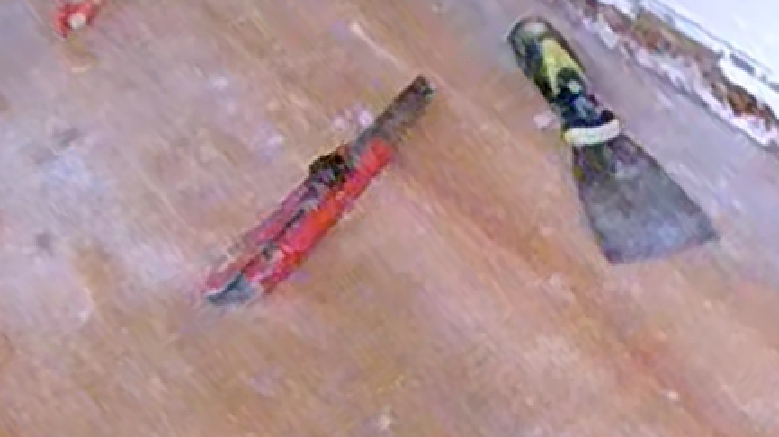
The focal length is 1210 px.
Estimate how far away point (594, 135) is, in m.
0.63
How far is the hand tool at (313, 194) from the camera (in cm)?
62.4
